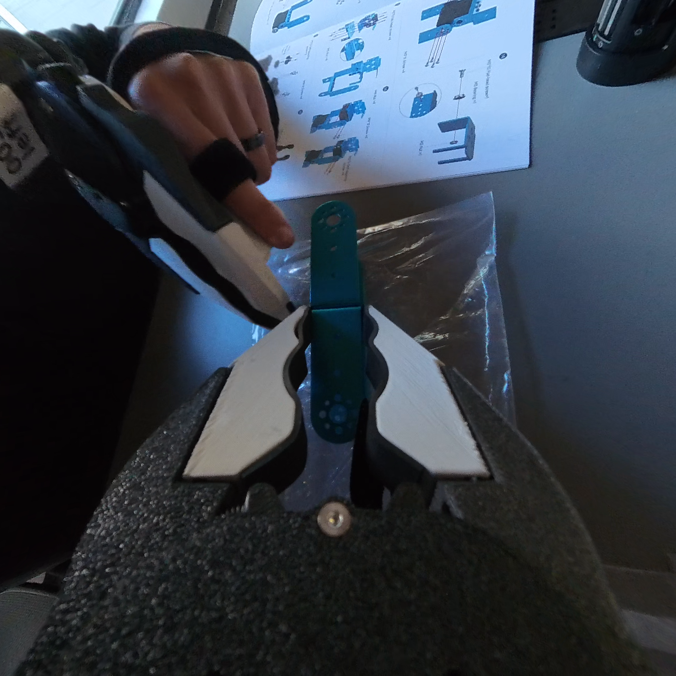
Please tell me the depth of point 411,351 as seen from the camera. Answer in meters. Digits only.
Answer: 0.10
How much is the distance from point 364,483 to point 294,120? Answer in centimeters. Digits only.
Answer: 32
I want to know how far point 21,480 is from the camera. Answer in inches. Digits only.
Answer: 8
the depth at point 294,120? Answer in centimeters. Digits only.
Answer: 28
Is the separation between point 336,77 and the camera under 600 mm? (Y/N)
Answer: Y.
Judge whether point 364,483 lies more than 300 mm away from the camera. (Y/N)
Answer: N.
